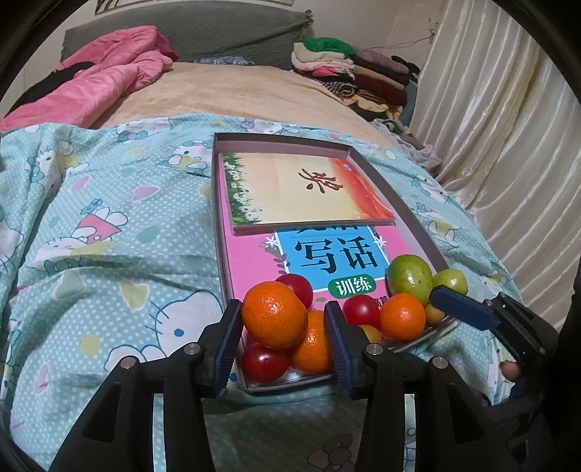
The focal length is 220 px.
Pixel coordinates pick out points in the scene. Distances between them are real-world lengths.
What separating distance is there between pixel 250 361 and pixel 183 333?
0.057m

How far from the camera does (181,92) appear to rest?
1.568 ft

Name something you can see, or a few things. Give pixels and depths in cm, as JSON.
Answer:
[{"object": "orange-and-yellow booklet", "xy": [301, 189], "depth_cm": 25.2}, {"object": "pink workbook", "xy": [251, 264], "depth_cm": 18.3}, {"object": "topmost mandarin", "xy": [274, 314], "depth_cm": 10.1}, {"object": "pale blue cartoon-cat duvet", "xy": [108, 236], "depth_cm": 15.3}, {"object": "beige blanket", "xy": [236, 90], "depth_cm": 56.3}, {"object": "shallow rectangular tray", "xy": [410, 214], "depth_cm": 25.0}]

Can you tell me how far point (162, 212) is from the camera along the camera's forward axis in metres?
0.186

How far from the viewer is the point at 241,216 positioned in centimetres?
20.3

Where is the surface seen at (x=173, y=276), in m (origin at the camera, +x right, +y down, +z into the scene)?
(-0.082, 0.020, 0.149)

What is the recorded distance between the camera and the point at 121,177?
0.204 meters

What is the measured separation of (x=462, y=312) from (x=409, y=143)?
1.400 m

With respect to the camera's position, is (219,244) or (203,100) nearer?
(219,244)

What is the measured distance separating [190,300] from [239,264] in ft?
0.164

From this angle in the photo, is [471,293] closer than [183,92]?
Yes

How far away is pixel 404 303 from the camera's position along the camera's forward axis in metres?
0.146

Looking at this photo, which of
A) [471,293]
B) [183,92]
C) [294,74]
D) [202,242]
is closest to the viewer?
[202,242]

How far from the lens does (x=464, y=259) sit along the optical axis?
0.266 meters

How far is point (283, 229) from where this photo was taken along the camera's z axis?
21.6 centimetres

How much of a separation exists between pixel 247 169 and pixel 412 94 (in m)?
1.819

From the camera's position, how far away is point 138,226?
6.67 inches

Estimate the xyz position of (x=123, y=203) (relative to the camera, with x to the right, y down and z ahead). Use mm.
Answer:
(-164, -46, 180)
